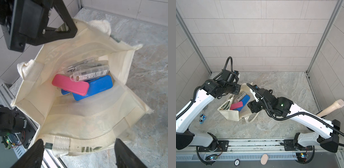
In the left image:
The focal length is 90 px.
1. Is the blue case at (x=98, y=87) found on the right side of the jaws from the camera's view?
Yes.
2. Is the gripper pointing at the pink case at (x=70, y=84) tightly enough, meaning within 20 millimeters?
No.
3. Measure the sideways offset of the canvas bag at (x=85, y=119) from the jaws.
Probably 2.0 centimeters to the right.
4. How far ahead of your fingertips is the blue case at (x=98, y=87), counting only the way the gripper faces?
Estimated 19.4 centimeters.
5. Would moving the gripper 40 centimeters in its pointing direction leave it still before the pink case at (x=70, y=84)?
No.
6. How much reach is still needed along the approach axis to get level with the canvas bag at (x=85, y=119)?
Still 14.4 centimeters.
